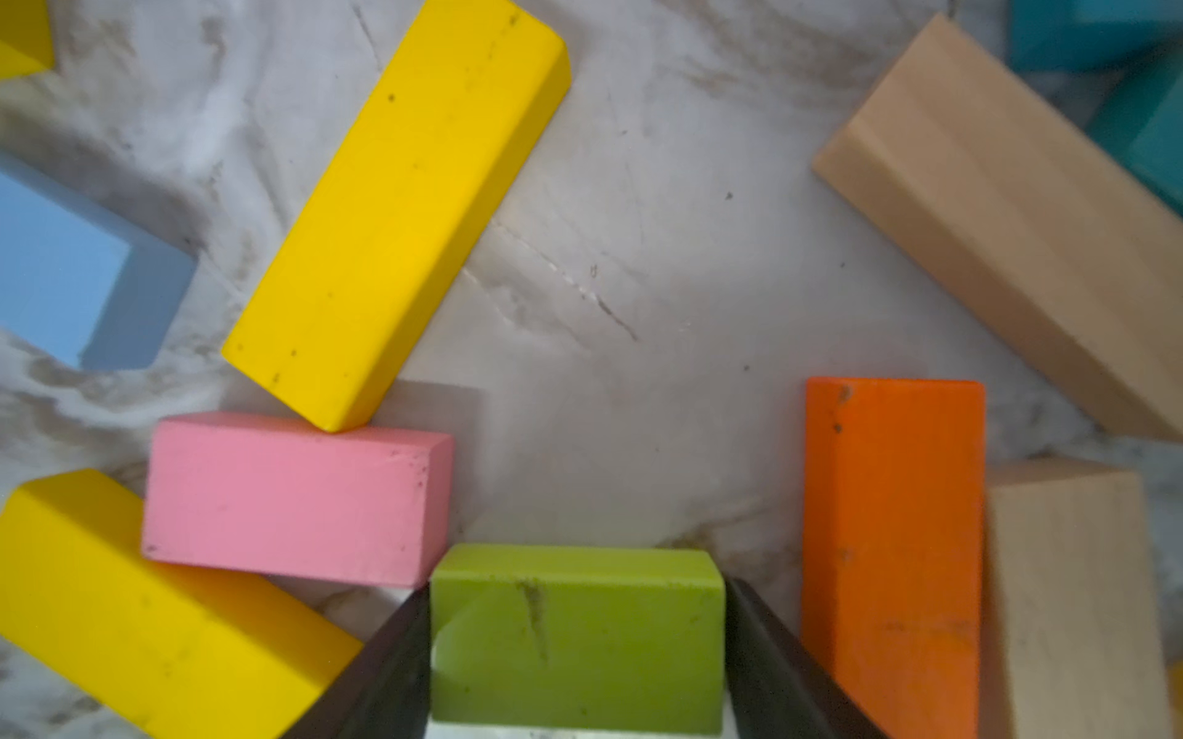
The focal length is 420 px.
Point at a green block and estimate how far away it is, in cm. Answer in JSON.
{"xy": [577, 637], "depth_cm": 8.1}
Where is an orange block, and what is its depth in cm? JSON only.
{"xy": [893, 435], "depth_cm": 8.1}
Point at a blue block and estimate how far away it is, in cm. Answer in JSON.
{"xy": [92, 281], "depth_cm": 8.7}
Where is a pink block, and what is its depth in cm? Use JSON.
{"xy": [273, 496], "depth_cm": 8.6}
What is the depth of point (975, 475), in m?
0.081
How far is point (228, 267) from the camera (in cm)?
10.1
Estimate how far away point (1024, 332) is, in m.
0.087
